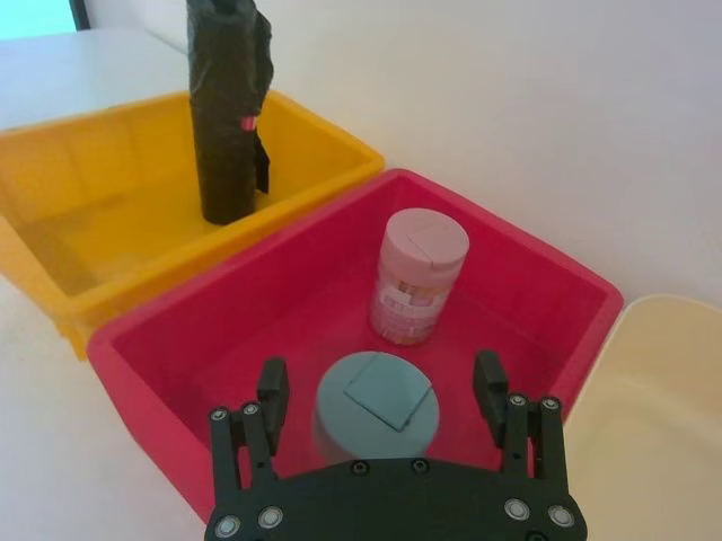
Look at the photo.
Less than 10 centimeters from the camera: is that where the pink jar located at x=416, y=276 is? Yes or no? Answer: no
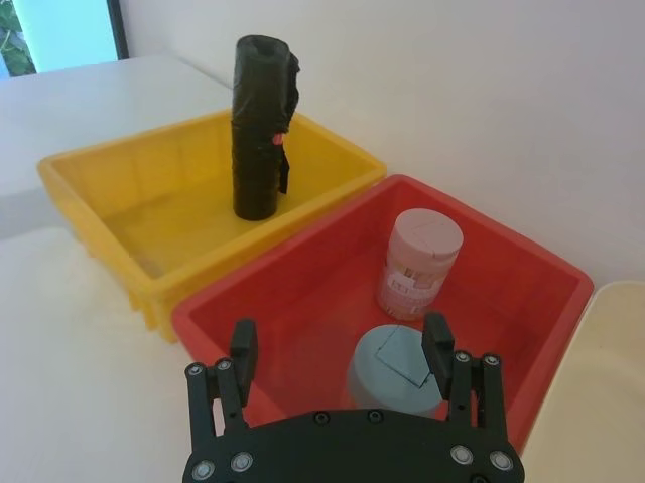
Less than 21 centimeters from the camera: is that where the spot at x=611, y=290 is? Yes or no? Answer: no
